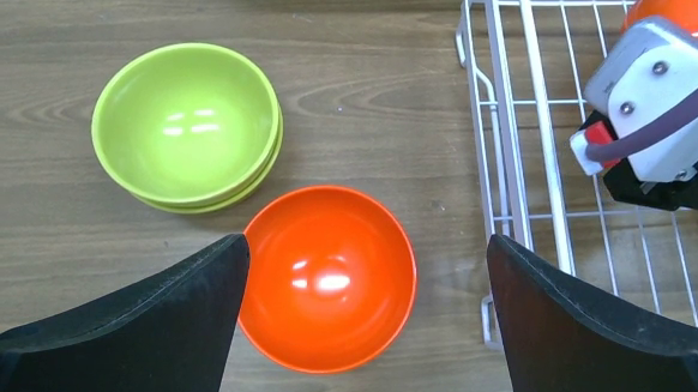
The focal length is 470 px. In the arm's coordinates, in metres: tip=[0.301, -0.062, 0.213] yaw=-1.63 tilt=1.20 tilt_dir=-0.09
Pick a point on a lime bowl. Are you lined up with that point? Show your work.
Lime bowl: at (185, 125)
Going straight down, the gripper lands at: (355, 297)
Offset right in the image ≈ -0.119 m
Offset up in the image ≈ 0.113 m
Image right, in the arm's axes = (cos(yaw), sin(yaw)) = (cos(-1.63), sin(-1.63)) = (-0.059, -0.998)
Image up, in the arm's axes = (-sin(yaw), cos(yaw)) = (0.998, -0.059)
Move = offset right × image right + offset up × image up = -0.119 × (-0.059, -0.998) + 0.113 × (0.998, -0.059) = (0.120, 0.112) m
New position = tip + move = (0.301, -0.062) + (0.120, 0.112) = (0.421, 0.050) m
Distance to move = √(0.120² + 0.112²) = 0.164 m
Lined up (within 0.02 m)? 0.164 ≥ 0.02, so no
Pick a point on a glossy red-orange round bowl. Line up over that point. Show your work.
Glossy red-orange round bowl: at (329, 299)
Going straight down, the gripper lands at: (355, 297)
Offset right in the image ≈ -0.017 m
Offset up in the image ≈ -0.001 m
Image right, in the arm's axes = (cos(yaw), sin(yaw)) = (cos(-1.63), sin(-1.63)) = (-0.059, -0.998)
Image up, in the arm's axes = (-sin(yaw), cos(yaw)) = (0.998, -0.059)
Move = offset right × image right + offset up × image up = -0.017 × (-0.059, -0.998) + (-0.001) × (0.998, -0.059) = (0.000, 0.017) m
New position = tip + move = (0.301, -0.062) + (0.000, 0.017) = (0.301, -0.045) m
Distance to move = √(0.000² + 0.017²) = 0.017 m
Lined up to begin with (within 0.02 m)? 0.017 < 0.02, so yes
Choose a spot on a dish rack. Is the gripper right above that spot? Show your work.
Dish rack: at (686, 265)
Going straight down, the gripper lands at: (355, 297)
Offset right in the image ≈ 0.257 m
Offset up in the image ≈ 0.028 m
Image right, in the arm's axes = (cos(yaw), sin(yaw)) = (cos(-1.63), sin(-1.63)) = (-0.059, -0.998)
Image up, in the arm's axes = (-sin(yaw), cos(yaw)) = (0.998, -0.059)
Move = offset right × image right + offset up × image up = 0.257 × (-0.059, -0.998) + 0.028 × (0.998, -0.059) = (0.013, -0.258) m
New position = tip + move = (0.301, -0.062) + (0.013, -0.258) = (0.314, -0.320) m
Distance to move = √(0.013² + (-0.258)²) = 0.258 m
Lined up (within 0.02 m)? 0.258 ≥ 0.02, so no
